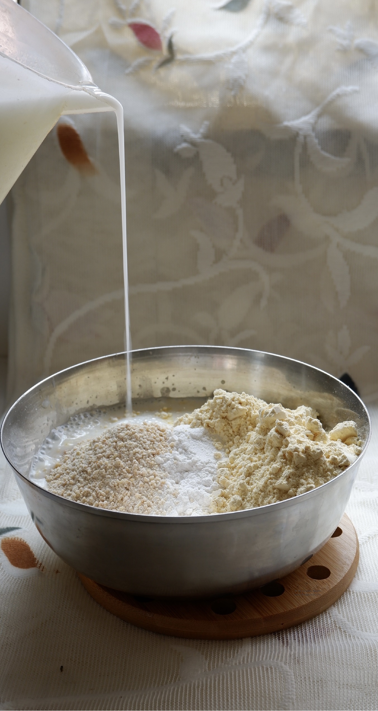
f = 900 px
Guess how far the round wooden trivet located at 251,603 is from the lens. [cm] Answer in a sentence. The camera's distance to the round wooden trivet located at 251,603 comes out to 56.7cm.
